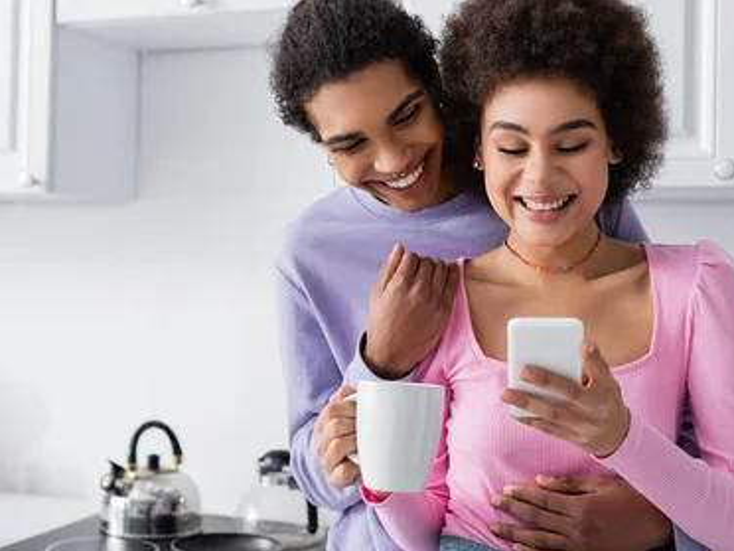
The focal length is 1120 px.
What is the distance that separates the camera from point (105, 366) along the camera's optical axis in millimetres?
2444

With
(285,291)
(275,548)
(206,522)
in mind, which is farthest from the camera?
(206,522)

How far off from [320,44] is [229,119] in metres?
1.13

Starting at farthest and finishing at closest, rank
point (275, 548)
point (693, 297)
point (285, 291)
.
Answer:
point (275, 548), point (285, 291), point (693, 297)

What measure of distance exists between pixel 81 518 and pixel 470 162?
1357mm

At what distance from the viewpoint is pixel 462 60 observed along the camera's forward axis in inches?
45.4

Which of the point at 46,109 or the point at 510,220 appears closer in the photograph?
the point at 510,220

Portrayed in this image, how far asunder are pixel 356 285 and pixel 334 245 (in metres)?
0.06

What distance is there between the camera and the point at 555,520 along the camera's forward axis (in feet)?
3.39

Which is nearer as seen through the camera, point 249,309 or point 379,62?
point 379,62

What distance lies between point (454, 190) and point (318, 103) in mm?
208

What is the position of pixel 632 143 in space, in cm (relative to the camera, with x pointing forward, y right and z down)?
(113, 26, -13)

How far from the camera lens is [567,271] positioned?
114 centimetres

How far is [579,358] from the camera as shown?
2.96 ft

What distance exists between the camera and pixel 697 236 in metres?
2.05

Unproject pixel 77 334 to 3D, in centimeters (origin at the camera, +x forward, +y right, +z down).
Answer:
(247, -64, 13)

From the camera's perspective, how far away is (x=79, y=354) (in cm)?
247

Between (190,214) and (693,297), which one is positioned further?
(190,214)

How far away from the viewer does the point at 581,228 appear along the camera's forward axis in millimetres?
1122

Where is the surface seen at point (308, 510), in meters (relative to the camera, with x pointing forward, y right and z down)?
(2.07, -0.11, 0.43)

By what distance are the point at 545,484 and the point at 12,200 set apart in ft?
5.53

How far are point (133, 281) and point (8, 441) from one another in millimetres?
486

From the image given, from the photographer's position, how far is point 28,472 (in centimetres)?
251
